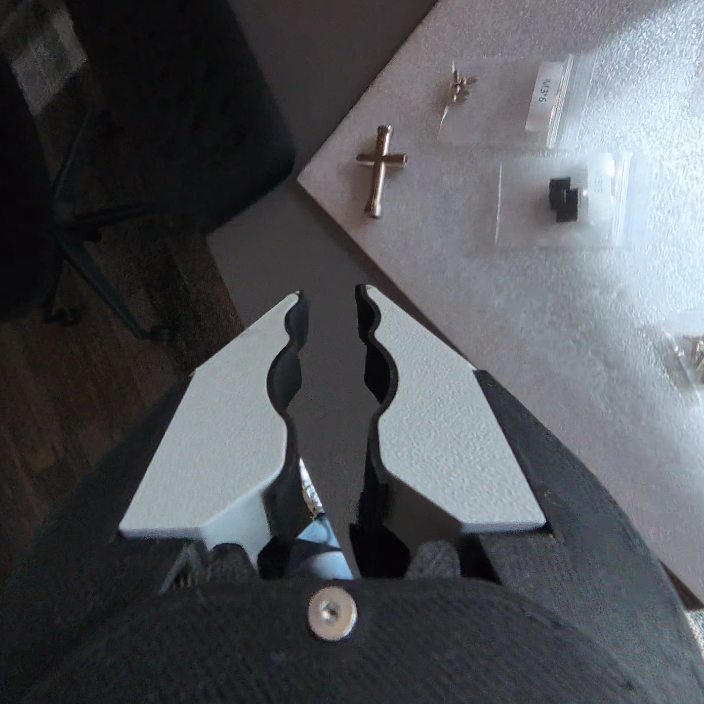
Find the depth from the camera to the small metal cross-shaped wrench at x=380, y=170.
Approximately 21.1 centimeters
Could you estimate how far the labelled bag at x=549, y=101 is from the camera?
Approximately 18.9 centimeters
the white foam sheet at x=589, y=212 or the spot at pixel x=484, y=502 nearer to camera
The spot at pixel x=484, y=502
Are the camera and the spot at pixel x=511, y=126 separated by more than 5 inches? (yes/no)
Yes
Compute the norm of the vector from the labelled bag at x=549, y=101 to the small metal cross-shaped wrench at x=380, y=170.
Approximately 8.4 centimeters
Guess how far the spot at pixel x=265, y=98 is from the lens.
Approximately 22.2 centimeters
